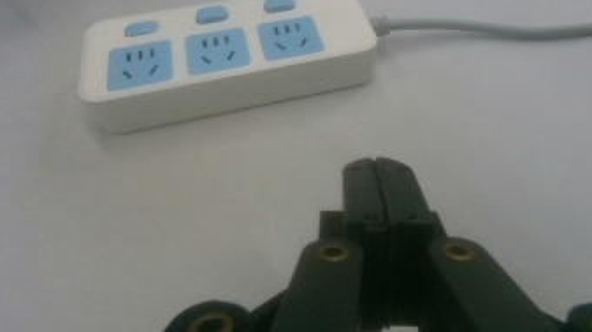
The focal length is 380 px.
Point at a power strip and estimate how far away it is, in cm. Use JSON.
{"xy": [181, 64], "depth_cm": 21.0}
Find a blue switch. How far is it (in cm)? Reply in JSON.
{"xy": [276, 4], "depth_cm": 23.7}
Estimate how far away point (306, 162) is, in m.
0.211
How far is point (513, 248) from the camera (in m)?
0.185
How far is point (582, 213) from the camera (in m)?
0.197
